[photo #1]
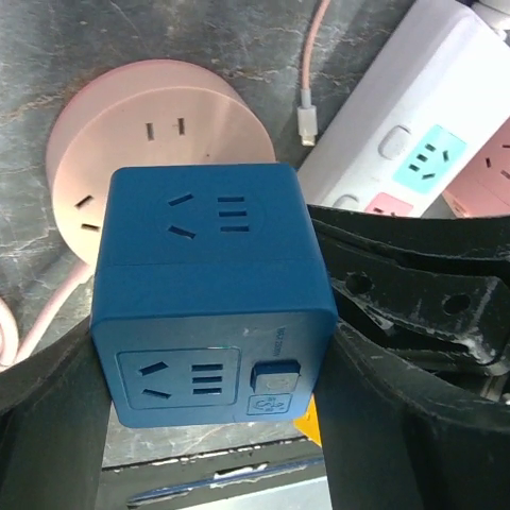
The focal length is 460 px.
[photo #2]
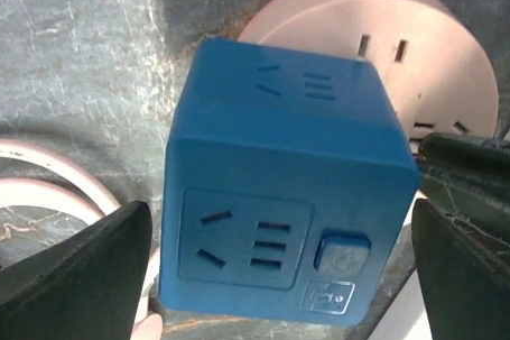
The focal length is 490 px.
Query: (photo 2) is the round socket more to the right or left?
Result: right
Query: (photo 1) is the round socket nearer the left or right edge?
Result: left
